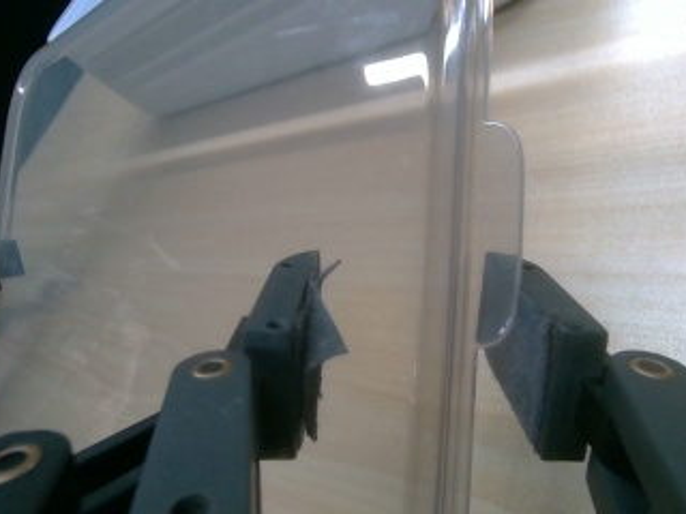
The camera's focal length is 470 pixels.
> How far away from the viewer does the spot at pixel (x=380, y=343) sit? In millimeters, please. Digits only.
147
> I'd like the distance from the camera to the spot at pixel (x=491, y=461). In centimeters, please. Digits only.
11
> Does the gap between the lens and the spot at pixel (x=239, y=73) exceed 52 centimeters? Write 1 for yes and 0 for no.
0
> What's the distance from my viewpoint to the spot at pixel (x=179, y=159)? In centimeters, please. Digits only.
28
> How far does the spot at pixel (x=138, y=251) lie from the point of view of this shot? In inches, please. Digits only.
11
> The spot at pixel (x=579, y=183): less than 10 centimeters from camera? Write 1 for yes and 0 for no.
0
